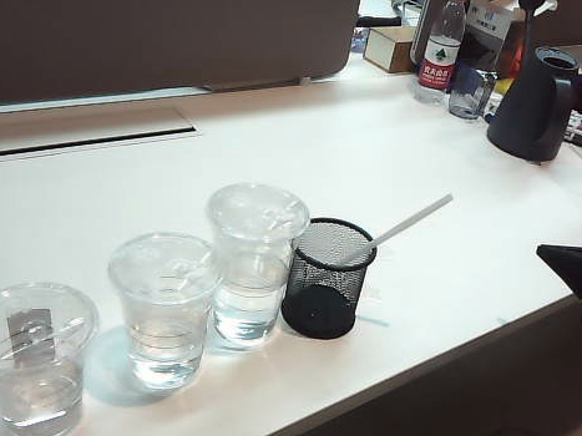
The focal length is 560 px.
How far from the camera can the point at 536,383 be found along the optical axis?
161.2 cm

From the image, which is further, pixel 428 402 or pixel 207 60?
pixel 428 402

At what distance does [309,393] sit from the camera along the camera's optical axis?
53.8 centimetres

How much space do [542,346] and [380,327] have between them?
1336mm

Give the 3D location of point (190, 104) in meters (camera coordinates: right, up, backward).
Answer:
(-0.186, 0.210, -1.054)

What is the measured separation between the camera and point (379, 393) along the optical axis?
567 mm

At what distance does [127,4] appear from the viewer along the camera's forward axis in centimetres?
92.7

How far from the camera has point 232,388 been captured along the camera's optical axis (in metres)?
0.529

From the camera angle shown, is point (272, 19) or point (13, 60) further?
point (272, 19)

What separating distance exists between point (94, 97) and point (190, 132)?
0.194m

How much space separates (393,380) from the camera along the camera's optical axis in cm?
57.5

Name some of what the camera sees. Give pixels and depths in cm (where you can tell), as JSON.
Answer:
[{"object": "water bottle", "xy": [439, 47]}, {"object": "dark jug", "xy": [534, 101], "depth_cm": 102.3}, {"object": "straw", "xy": [411, 221]}, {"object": "medium cup", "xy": [165, 307], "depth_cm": 44.4}]

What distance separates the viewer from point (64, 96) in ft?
3.137

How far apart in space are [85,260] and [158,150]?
291mm

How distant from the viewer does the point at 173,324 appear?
461 mm

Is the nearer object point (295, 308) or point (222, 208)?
point (222, 208)

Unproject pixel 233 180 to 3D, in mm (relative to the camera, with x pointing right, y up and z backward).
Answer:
(-86, 57, -851)

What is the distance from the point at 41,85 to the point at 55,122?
67 mm
